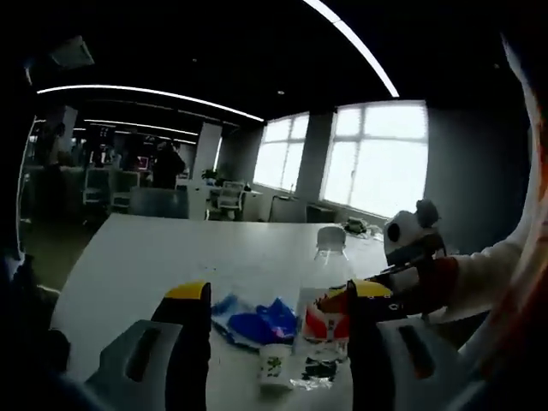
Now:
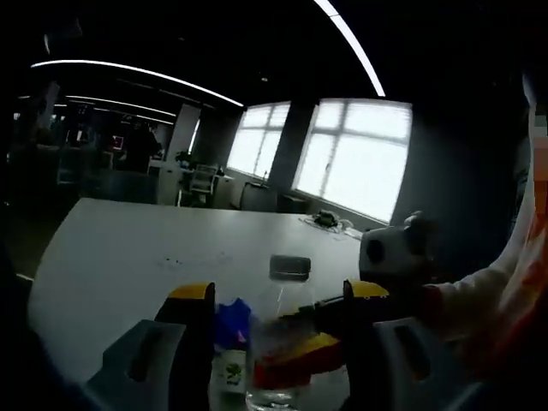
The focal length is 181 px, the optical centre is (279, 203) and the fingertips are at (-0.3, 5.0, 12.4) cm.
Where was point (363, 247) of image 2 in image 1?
[385, 233]
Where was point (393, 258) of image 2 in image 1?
[407, 233]
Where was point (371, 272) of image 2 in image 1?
[393, 252]
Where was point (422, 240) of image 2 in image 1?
[433, 216]
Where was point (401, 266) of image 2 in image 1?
[414, 239]
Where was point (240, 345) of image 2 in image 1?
[278, 339]
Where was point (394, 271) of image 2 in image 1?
[409, 244]
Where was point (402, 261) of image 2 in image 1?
[414, 235]
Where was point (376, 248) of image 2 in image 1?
[394, 228]
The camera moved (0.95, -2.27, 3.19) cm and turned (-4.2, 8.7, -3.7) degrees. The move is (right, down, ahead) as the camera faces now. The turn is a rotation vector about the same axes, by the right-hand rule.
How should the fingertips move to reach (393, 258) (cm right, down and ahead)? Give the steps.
Same point in image 1: (407, 233)
Lens distortion: large, but it has little effect on this depth
Corrected for the turn = (407, 233) rotated by (4.2, -8.7, 3.7) degrees = (367, 224)
Shift in y = 224 − 258 = -34 px
Pixels from centre = 224 − 203 = 21 px
Depth = (focal length × move down − pixels from centre × move ahead) ÷ shift = (181 × (-2.27) − 21 × 3.19) ÷ (-34) = (-410.87 − 66.99) ÷ (-34) = -477.86 ÷ (-34) = 14.1 cm
Right of the camera ≈ 10.8 cm
Down from the camera ≈ 5.2 cm
From the fingertips = (right, down, depth) − fingertips = (10.8, 5.2, 14.1) − (-0.3, 5.0, 12.4) = (11.1, 0.2, 1.7) cm
Would the fingertips close on that exact spot? no
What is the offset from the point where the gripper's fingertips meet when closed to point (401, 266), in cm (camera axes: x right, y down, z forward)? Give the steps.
Same point in image 1: (414, 239)
Lens distortion: large, but it has little effect on this depth
Corrected for the turn = (414, 239) rotated by (4.2, -8.7, 3.7) degrees = (372, 230)
Shift in y = 230 − 266 = -36 px
Pixels from centre = 230 − 203 = 27 px
Depth = (focal length × move down − pixels from centre × move ahead) ÷ shift = (181 × (-2.27) − 27 × 3.19) ÷ (-36) = (-410.87 − 86.13) ÷ (-36) = -497 ÷ (-36) = 13.8 cm
Right of the camera ≈ 11.8 cm
Down from the camera ≈ 6.1 cm
From the fingertips = (right, down, depth) − fingertips = (11.8, 6.1, 13.8) − (-0.3, 5.0, 12.4) = (12.1, 1.1, 1.4) cm
Would the fingertips close on that exact spot? no
